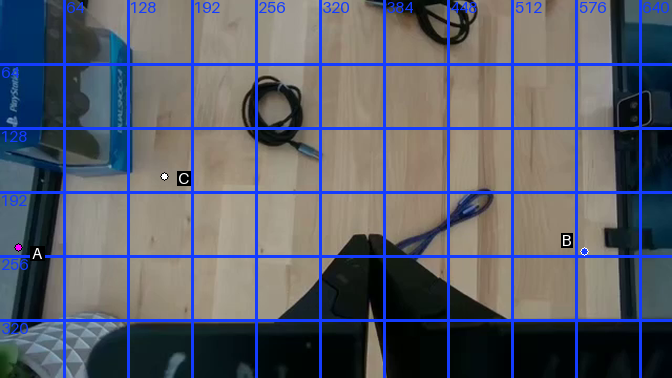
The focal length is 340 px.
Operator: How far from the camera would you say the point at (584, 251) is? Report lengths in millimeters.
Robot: 430 millimeters, roughly.
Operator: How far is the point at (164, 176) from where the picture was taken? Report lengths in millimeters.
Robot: Somewhere near 429 millimeters.
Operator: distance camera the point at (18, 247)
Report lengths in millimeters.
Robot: I'd say 401 millimeters.
